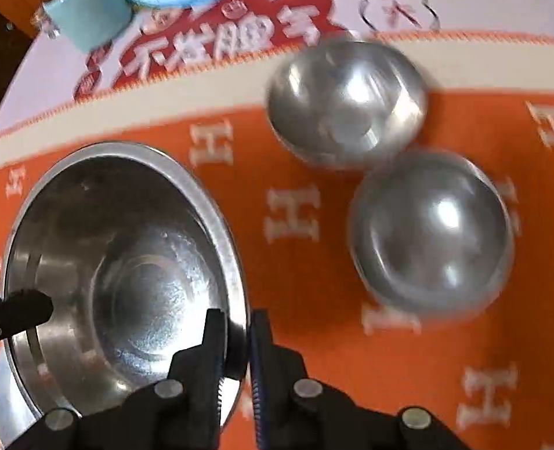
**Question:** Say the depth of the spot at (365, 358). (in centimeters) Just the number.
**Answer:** 25.2

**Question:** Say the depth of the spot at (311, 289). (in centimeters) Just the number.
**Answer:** 28.0

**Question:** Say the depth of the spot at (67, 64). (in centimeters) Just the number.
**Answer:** 50.6

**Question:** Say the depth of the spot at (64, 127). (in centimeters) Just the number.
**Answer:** 44.1

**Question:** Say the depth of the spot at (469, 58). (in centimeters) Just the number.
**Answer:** 30.0

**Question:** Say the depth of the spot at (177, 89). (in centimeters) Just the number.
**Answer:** 39.2

